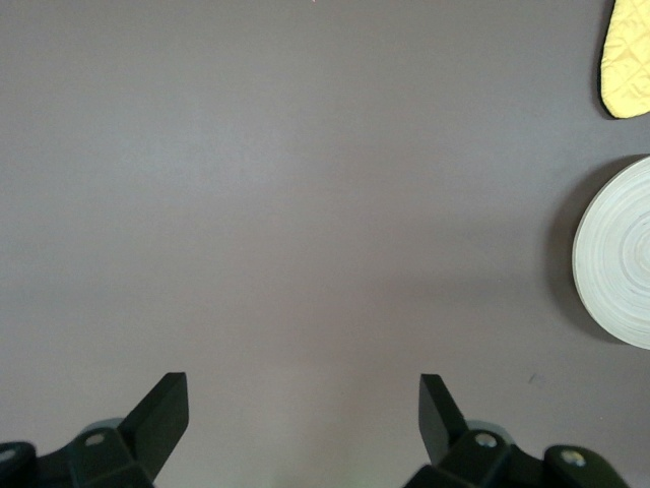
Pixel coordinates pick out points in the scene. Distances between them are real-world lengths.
Length of the straight line joining pixel 392,117 and pixel 493,294? Tell me briefly.
Answer:
About 32.0 cm apart.
Length of the straight line joining pixel 263,227 and pixel 607,319? Tell me briefly.
Answer:
About 54.5 cm apart.
Length of the straight line joining pixel 387,455 and pixel 372,398? Tell me briefly.
Answer:
About 11.2 cm apart.
How far does pixel 387,455 lie from the point of view of this shot? Tell me briefly.
Answer:
That's 67.7 cm.
